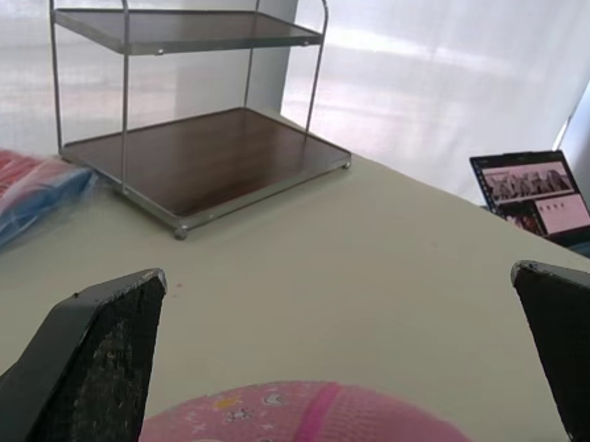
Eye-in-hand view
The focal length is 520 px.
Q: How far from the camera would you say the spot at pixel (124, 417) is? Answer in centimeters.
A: Roughly 7.9 cm from the viewpoint.
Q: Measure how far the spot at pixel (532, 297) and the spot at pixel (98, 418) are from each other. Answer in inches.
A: About 3.1 in apart.
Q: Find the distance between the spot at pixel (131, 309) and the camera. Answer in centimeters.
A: Depth: 8.5 cm.
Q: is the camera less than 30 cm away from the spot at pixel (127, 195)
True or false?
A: False.
